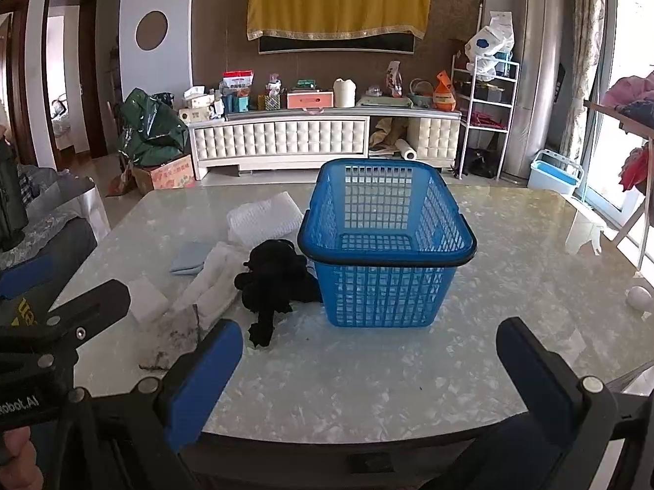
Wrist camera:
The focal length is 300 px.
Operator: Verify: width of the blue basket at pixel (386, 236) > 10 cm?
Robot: Yes
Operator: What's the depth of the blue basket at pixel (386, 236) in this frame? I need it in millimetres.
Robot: 503 mm
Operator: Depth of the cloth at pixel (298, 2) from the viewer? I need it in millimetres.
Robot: 1404 mm
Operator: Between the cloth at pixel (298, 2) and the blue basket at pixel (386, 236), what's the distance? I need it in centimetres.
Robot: 172.4 cm
